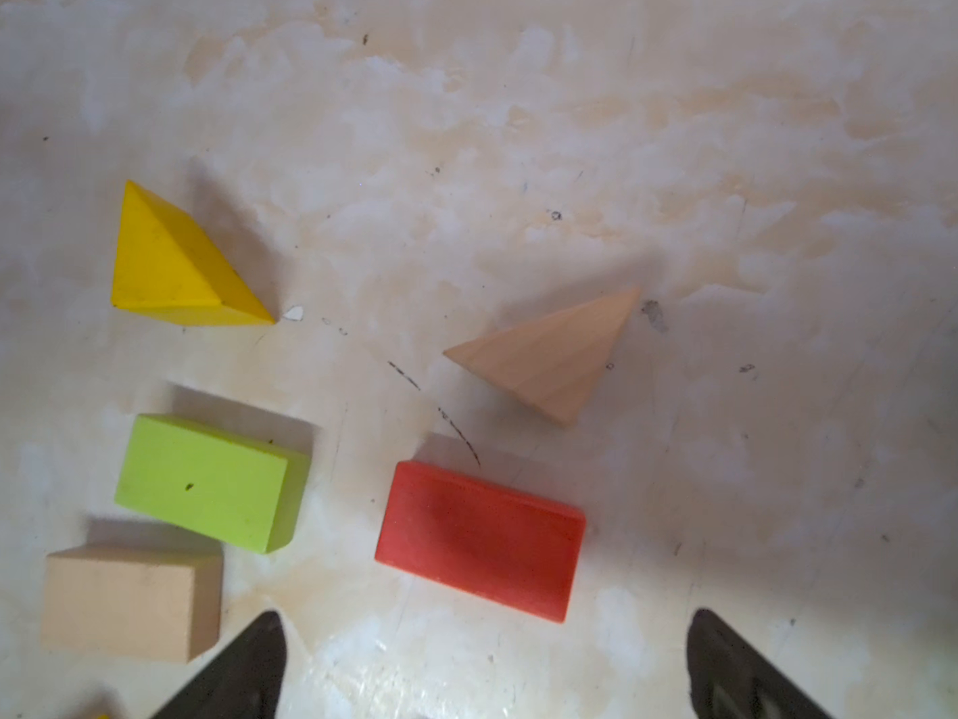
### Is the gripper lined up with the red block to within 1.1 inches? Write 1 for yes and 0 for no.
1

